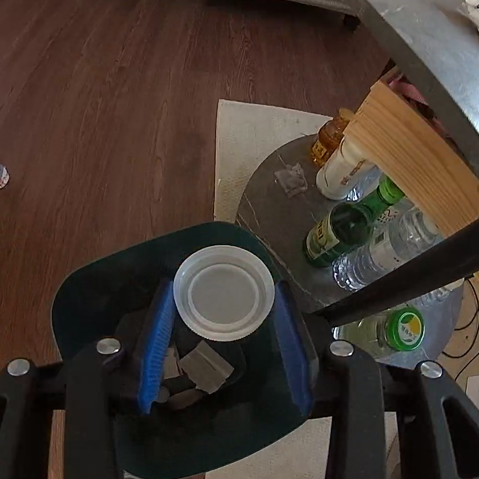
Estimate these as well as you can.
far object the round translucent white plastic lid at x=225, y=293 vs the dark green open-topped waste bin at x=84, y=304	The dark green open-topped waste bin.
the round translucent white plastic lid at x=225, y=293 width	41 mm.
